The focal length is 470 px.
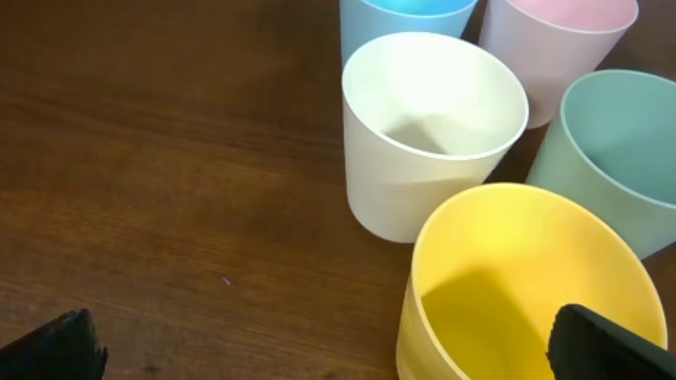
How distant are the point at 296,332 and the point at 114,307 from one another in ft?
0.28

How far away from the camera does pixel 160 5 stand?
1.183 feet

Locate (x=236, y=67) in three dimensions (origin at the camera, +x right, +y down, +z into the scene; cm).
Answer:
(-7.0, -8.5, 32.3)

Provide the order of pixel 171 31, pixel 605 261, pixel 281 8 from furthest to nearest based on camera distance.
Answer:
pixel 281 8
pixel 171 31
pixel 605 261

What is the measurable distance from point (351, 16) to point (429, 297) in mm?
147

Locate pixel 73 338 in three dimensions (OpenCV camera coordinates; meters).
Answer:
(-0.048, 0.027, 0.086)

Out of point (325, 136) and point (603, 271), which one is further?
point (325, 136)

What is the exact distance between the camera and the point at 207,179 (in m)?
0.26

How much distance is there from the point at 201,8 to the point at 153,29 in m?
0.04

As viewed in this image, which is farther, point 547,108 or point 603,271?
point 547,108

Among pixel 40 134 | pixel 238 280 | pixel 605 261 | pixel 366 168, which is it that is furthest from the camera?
pixel 40 134

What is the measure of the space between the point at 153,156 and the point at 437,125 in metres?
0.16

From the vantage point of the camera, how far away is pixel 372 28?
23.6 centimetres

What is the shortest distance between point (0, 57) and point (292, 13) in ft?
0.68

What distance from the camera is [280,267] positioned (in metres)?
0.24

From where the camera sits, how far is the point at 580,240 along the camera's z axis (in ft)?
0.55

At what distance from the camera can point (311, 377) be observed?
0.676ft

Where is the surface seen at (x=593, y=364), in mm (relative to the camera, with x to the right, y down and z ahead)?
(44, 30, 84)

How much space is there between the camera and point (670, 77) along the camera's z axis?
0.35 metres

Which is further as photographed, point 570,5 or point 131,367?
point 570,5

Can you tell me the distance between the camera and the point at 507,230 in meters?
0.18

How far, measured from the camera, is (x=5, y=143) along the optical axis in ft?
0.88

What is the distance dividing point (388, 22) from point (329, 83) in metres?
0.10
